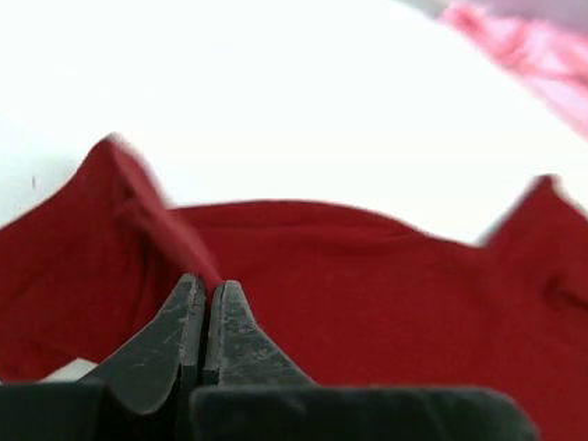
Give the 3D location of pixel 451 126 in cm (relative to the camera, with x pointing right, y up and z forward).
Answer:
(12.9, 7.8, 46.8)

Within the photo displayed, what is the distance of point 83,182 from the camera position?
1.090 feet

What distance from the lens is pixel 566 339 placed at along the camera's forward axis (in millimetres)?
465

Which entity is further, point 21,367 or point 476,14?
point 476,14

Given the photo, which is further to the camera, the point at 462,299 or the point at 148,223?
the point at 462,299

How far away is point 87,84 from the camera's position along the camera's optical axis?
13.80 inches

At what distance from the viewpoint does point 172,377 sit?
79mm

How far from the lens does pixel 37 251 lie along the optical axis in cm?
31.3

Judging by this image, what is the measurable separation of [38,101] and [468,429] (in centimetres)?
36.0

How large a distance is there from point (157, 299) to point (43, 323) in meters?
0.068

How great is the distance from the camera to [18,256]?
30.8cm

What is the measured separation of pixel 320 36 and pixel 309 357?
0.806 ft

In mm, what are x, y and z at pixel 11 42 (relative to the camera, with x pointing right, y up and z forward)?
(-182, 115, 336)

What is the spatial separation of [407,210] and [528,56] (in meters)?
0.198

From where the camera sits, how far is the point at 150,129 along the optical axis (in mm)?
362

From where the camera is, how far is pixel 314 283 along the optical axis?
38.1 centimetres

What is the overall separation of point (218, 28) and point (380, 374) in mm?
275

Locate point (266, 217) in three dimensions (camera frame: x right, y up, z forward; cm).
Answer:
(-2.0, 0.2, 37.7)

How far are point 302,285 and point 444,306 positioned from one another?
4.60 inches

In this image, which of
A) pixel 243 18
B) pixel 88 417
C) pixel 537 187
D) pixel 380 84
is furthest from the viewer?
pixel 537 187

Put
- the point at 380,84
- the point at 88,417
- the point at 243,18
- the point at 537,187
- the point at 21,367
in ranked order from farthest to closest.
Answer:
the point at 537,187 → the point at 380,84 → the point at 243,18 → the point at 21,367 → the point at 88,417

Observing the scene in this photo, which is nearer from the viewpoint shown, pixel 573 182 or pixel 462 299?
pixel 462 299

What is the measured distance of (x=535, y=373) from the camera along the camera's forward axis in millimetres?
446
